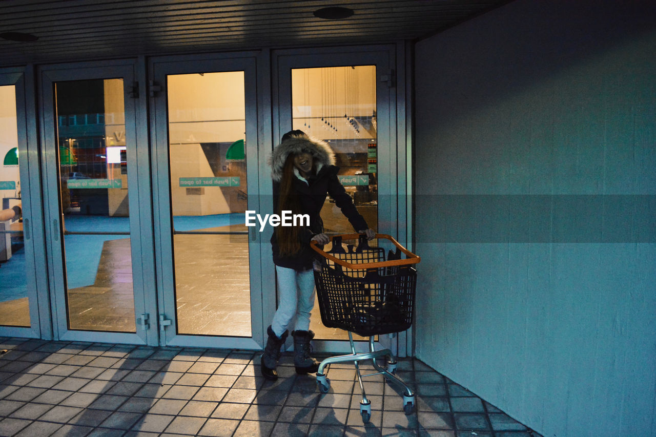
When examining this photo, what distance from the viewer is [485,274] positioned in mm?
3266

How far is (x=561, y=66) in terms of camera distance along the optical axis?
104 inches

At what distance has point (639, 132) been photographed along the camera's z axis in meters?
2.27

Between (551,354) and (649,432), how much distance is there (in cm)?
59

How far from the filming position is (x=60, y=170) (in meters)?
4.59

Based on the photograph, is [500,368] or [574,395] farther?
[500,368]

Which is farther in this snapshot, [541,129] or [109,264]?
[109,264]

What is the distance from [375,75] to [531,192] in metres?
1.81

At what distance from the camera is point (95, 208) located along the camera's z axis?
4.57 m

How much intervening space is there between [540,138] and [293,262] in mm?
1911

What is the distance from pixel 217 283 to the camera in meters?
4.58

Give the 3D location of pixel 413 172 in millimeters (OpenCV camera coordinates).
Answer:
(739, -400, 4020)

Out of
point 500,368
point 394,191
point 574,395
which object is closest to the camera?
point 574,395

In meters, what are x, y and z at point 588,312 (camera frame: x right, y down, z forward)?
(1.43, 0.52, 2.55)

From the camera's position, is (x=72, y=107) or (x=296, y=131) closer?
(x=296, y=131)

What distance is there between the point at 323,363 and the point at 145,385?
56.6 inches

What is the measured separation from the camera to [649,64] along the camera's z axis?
221 cm

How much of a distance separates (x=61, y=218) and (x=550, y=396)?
4.51 m

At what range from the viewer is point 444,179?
3.63 metres

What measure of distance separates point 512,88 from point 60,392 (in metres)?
3.94

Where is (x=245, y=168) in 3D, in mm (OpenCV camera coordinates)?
(-760, -457, 4262)

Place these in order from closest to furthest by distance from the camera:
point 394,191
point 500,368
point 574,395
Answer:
point 574,395 < point 500,368 < point 394,191

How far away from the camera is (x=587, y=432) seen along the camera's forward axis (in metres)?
2.59
